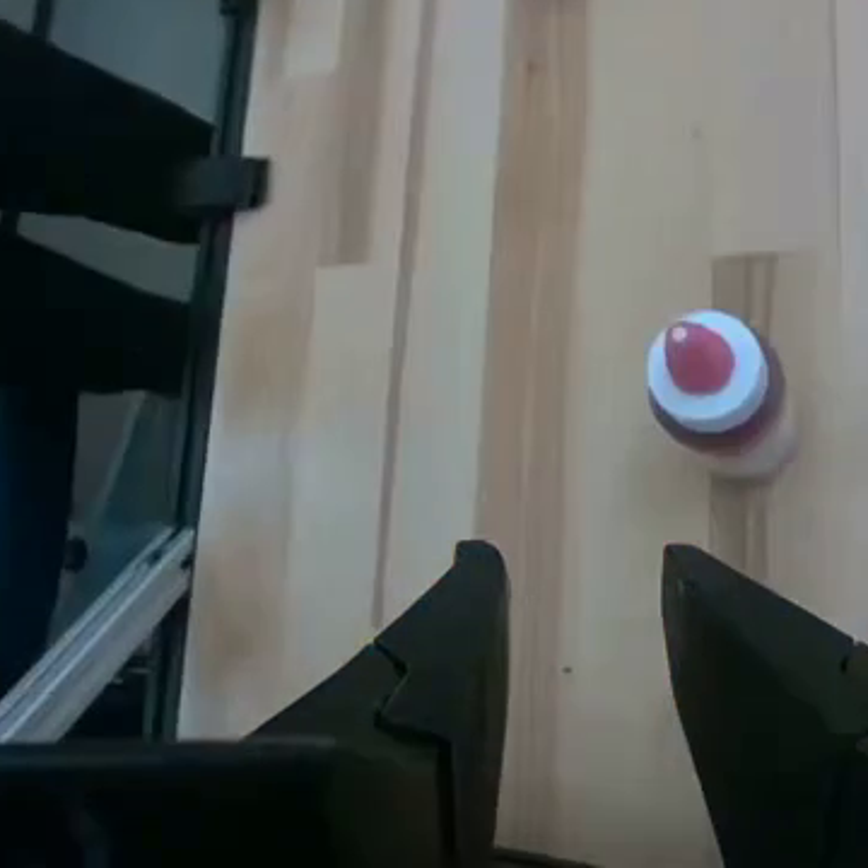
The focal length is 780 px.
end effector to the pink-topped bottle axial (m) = 0.072
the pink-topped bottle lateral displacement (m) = right: 0.036
